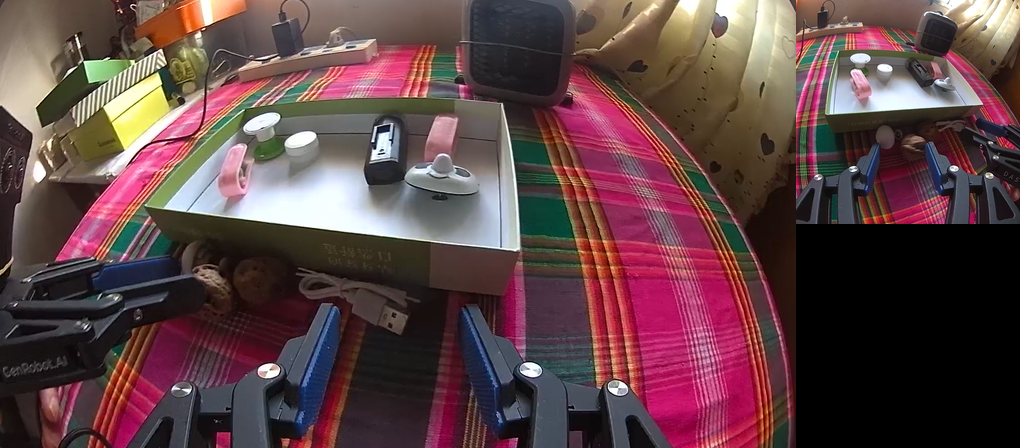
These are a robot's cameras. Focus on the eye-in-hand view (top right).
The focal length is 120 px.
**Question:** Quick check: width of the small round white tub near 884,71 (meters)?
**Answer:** I'd put it at 0.026 meters.

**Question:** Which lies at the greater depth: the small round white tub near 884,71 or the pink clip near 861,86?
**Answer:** That's the small round white tub.

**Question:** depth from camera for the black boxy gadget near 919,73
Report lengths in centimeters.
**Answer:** Maybe 21.7 centimeters.

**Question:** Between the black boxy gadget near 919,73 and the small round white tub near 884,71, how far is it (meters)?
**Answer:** Around 0.066 meters.

